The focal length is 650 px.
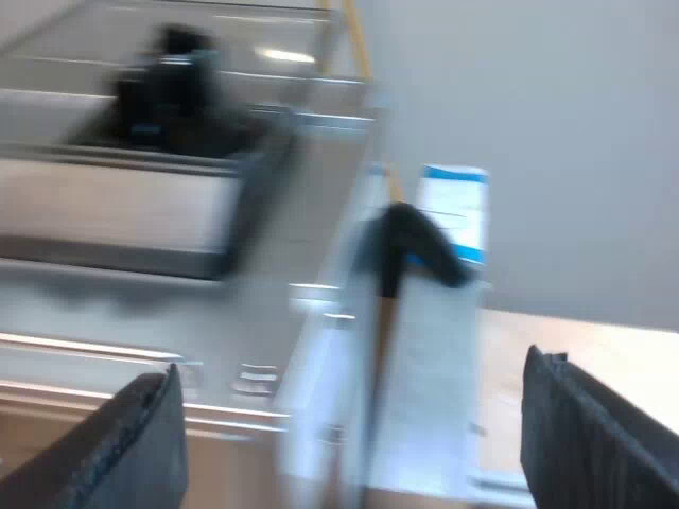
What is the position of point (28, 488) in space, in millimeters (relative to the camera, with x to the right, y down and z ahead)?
(-32, 22, 66)

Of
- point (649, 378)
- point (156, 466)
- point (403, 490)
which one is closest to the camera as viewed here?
point (156, 466)

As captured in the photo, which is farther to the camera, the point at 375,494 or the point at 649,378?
the point at 649,378

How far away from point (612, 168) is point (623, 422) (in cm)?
76.4

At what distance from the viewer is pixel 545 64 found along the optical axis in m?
0.719

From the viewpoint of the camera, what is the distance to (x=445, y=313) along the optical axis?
0.609 metres

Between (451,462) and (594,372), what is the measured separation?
0.847ft

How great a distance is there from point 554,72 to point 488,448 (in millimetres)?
416

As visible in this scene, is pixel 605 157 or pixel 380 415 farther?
pixel 605 157

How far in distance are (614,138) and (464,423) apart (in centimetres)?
43.7

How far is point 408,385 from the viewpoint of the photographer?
1.760 feet

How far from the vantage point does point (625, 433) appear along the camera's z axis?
0.089 metres

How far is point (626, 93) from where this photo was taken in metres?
0.732

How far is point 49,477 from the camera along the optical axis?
0.222ft

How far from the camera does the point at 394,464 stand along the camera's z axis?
47.4 centimetres

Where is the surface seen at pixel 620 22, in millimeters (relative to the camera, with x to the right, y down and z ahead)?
(281, -253, 679)

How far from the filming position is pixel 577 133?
0.767 metres
